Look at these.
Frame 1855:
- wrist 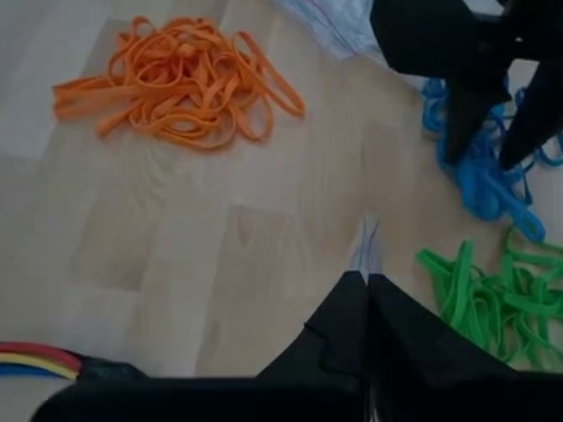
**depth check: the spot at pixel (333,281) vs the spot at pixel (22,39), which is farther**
The spot at pixel (22,39)

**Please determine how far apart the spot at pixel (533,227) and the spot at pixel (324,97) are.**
About 187mm

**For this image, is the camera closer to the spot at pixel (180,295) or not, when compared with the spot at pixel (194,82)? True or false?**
True

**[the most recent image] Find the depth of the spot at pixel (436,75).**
About 205mm

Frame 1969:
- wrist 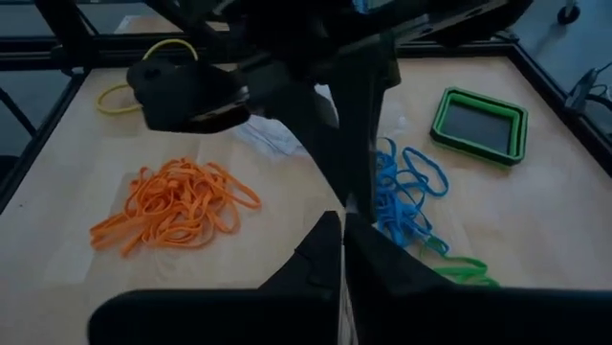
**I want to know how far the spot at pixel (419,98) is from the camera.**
About 471mm

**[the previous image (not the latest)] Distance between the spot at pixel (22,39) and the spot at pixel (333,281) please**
About 291mm

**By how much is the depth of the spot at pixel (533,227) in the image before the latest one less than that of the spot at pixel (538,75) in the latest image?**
197mm

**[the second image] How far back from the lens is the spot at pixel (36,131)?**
About 419mm

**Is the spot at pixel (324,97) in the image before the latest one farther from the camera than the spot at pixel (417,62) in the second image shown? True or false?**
False

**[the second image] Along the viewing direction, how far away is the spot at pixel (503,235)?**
About 331mm

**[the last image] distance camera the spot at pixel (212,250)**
About 316mm

